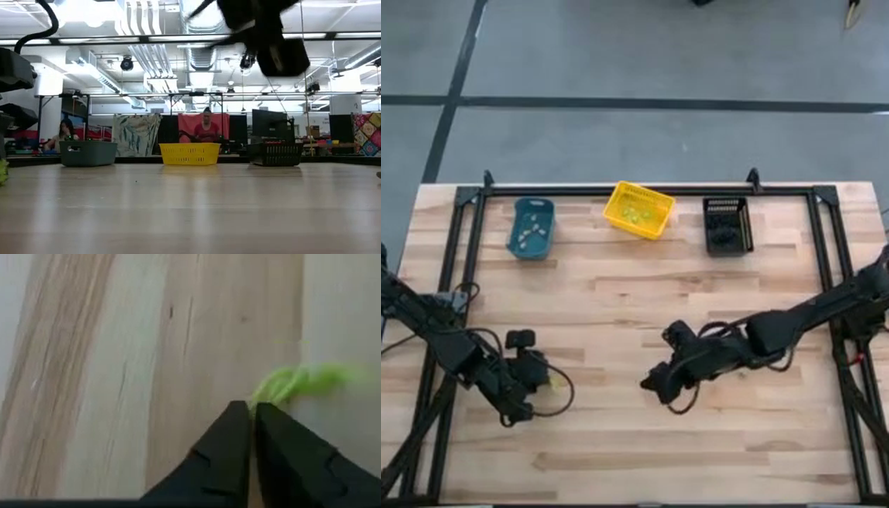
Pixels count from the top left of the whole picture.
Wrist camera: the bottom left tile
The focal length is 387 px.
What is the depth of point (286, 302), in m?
0.118
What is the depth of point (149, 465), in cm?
10.8
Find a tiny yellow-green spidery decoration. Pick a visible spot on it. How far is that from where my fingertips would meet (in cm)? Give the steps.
Where the fingertips would meet: at (253, 419), depth ~ 11.0 cm
Tiny yellow-green spidery decoration: at (305, 382), depth ~ 11.3 cm
Ahead = object depth - fingertip depth = 11.3 - 11.0 = 0.3 cm
Right of the fingertips ~ 1.6 cm
Down from the fingertips ~ -1.0 cm
Distance = sqrt(ahead**2 + right**2 + down**2) = sqrt(0.3**2 + 1.6**2 + (-1.0)**2) = 1.9 cm
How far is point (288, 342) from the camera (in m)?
0.115
